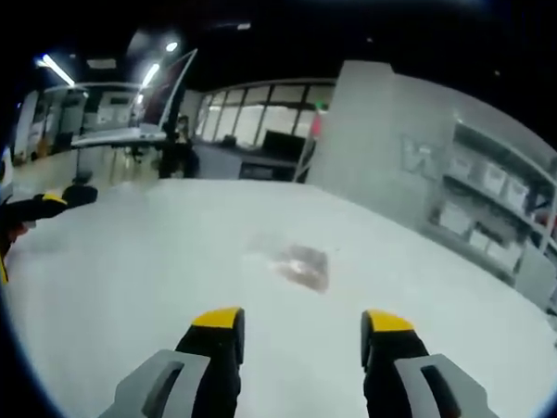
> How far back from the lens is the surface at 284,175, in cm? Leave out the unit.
271
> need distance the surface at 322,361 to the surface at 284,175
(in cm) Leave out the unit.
264
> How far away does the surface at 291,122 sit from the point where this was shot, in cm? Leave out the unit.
369
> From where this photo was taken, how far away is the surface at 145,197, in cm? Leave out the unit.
37
